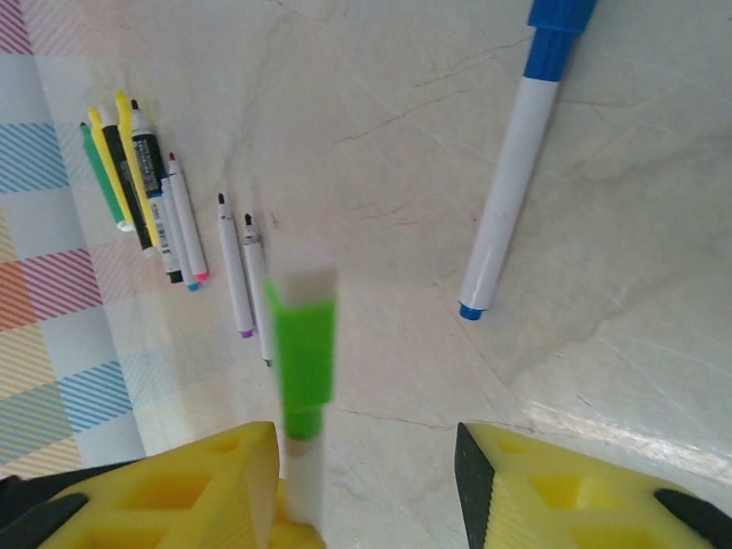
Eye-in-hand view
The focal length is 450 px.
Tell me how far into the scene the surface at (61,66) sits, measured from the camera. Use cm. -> 46.8
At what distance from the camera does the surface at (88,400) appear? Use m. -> 0.654
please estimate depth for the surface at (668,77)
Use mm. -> 97
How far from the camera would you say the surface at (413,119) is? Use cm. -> 15.1
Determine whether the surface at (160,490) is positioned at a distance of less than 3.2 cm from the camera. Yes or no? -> No.
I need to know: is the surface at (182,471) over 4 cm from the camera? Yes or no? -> Yes.
